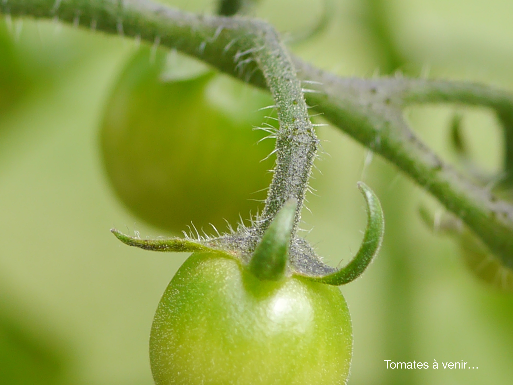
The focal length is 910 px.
Operator: Give me the depth of the spot at pixel <138, 19>. Measure in m. Reply in plain English.
Robot: The depth at the spot at pixel <138, 19> is 0.094m.
Operator: Give me the depth of the curved sepal tip at pixel <366, 243>. Measure in m. Reply in plain English.
Robot: Along the camera's viewing axis, the curved sepal tip at pixel <366, 243> is 0.071m out.
Operator: Work out how far the curved sepal tip at pixel <366, 243> is from the tomato calyx at pixel <279, 245>. Measure in m. Reply in plain English.
Robot: The distance from the curved sepal tip at pixel <366, 243> to the tomato calyx at pixel <279, 245> is 0.007m.
Operator: From this vantage point, how far off is the pointed sepal at pixel <162, 244>, in m? Reply in plain English.
Robot: The pointed sepal at pixel <162, 244> lies at roughly 0.075m from the camera.
Operator: the spot at pixel <361, 91> or the tomato calyx at pixel <279, 245> nearer to camera
Reply in plain English.
Robot: Comparing how far the spot at pixel <361, 91> and the tomato calyx at pixel <279, 245> are from the camera, the nearer is the tomato calyx at pixel <279, 245>.
Operator: The pointed sepal at pixel <162, 244> from the spot at pixel <266, 300>, distance, in m? Reply in plain English.
Robot: Going straight from the pointed sepal at pixel <162, 244> to the spot at pixel <266, 300> covers 0.010m.
Operator: Please give distance of the spot at pixel <138, 19> from the spot at pixel <361, 91>. Measure in m. Reply in plain English.
Robot: As the crow flies, the spot at pixel <138, 19> to the spot at pixel <361, 91> is 0.025m.
